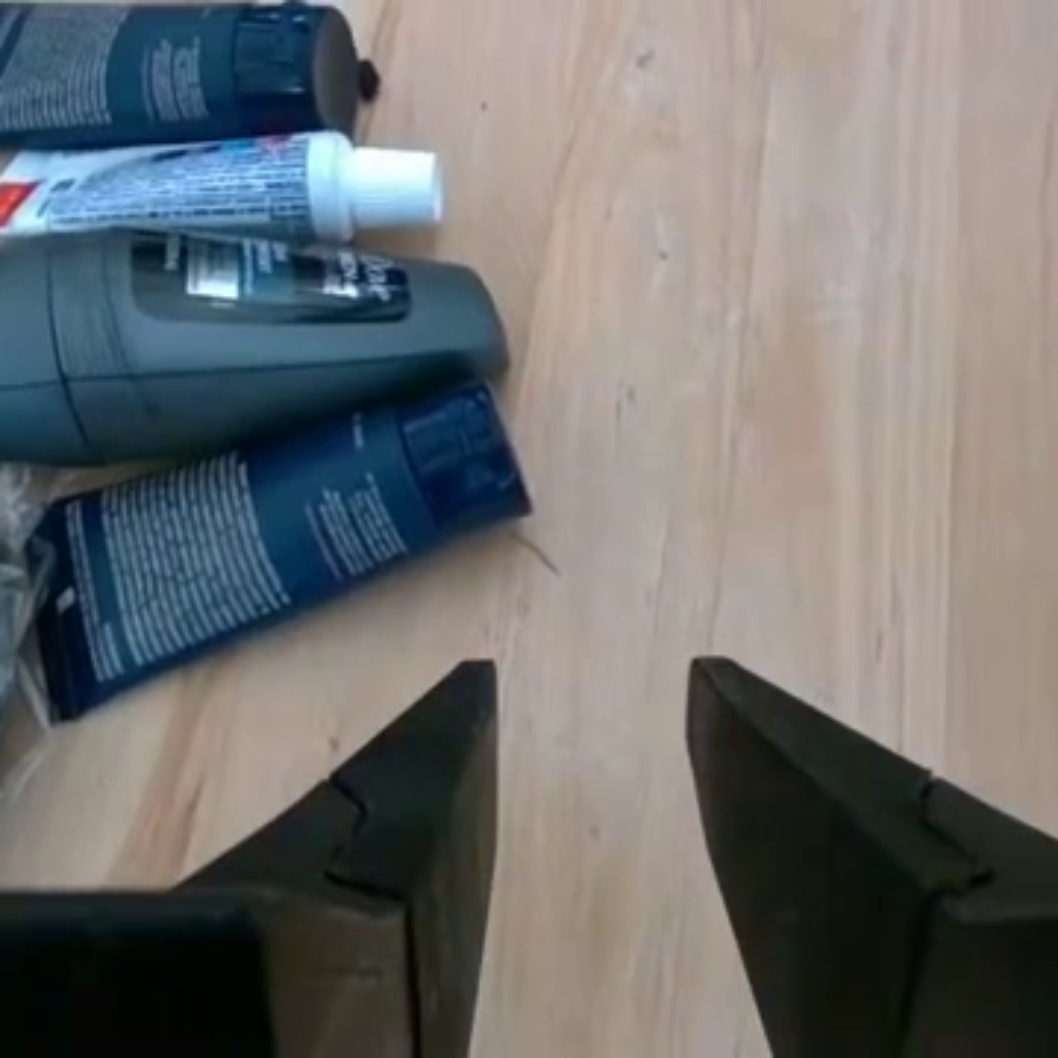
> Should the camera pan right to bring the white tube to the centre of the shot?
no
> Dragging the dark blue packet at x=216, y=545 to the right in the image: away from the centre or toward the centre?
toward the centre
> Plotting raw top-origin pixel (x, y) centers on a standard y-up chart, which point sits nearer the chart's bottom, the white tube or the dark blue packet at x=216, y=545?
the white tube
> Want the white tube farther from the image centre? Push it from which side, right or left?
right
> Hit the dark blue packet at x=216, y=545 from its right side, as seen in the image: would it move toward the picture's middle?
no
